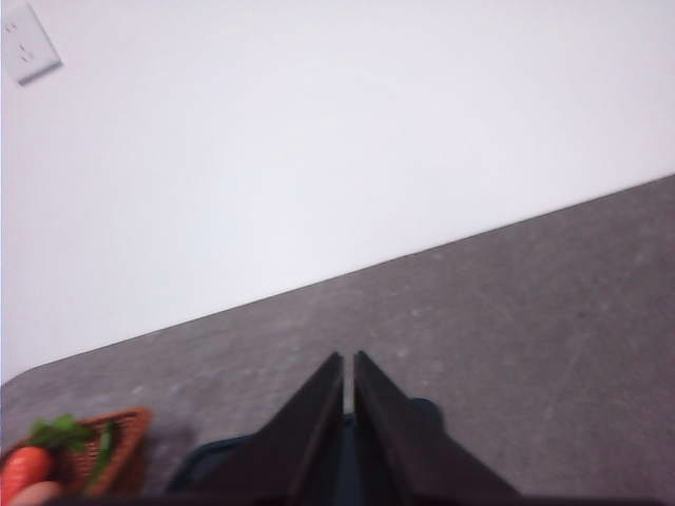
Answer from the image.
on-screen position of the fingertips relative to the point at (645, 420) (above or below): above
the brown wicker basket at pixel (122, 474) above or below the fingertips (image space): below
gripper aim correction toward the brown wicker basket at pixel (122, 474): left 8 inches and down 11 inches
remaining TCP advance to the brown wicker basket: 9 inches
